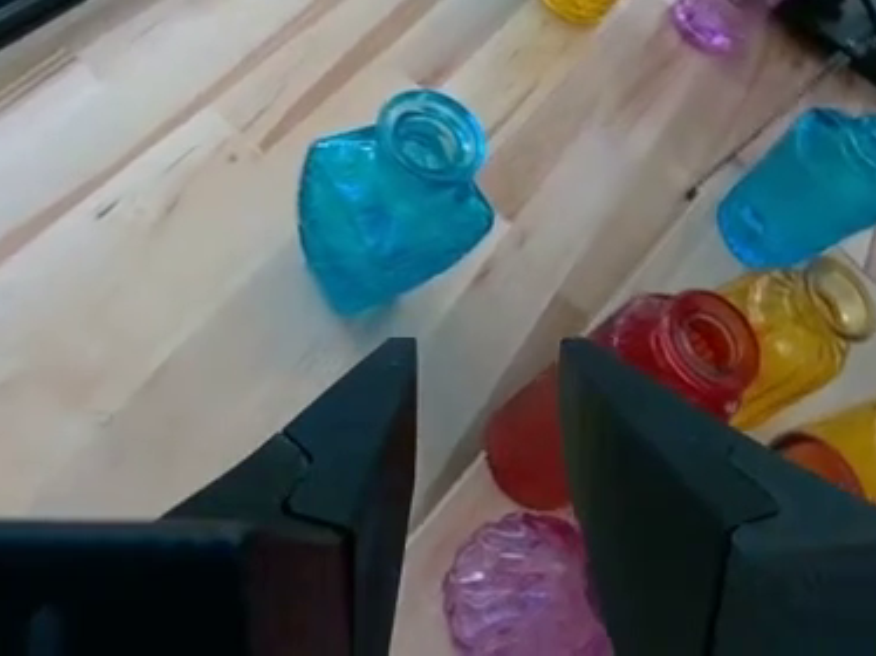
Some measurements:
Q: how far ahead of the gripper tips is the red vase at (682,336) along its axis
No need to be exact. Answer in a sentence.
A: Counting only the direction the gripper points, the red vase at (682,336) is ahead of the jaw tips by 0.12 m.
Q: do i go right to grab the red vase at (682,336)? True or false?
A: true
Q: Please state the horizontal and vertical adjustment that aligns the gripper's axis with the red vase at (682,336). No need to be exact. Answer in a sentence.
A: To line the gripper up with the red vase at (682,336) in its own frame, it should move 0.07 m right and 0.06 m down.
